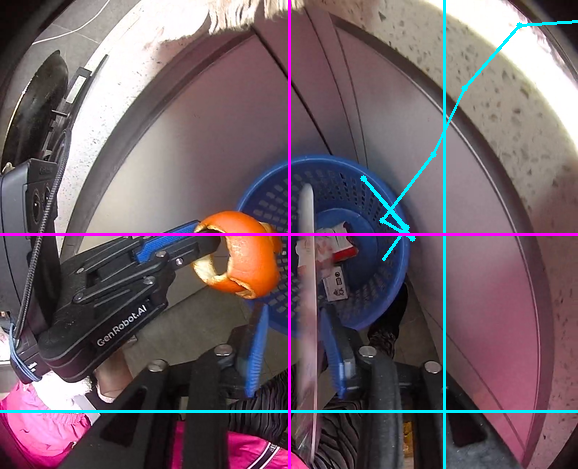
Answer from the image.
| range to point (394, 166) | 21.9 centimetres. |
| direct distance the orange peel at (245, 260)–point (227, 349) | 6.7 centimetres. |
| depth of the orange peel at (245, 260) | 13.6 centimetres. |
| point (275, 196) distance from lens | 32.3 centimetres. |
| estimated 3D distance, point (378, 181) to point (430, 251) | 11.1 centimetres. |
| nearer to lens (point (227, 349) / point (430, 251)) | Point (227, 349). |
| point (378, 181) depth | 25.0 centimetres. |
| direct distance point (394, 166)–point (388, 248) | 13.4 centimetres. |
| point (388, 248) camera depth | 31.2 centimetres. |
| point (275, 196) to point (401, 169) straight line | 18.7 centimetres. |
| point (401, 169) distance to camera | 19.7 centimetres. |
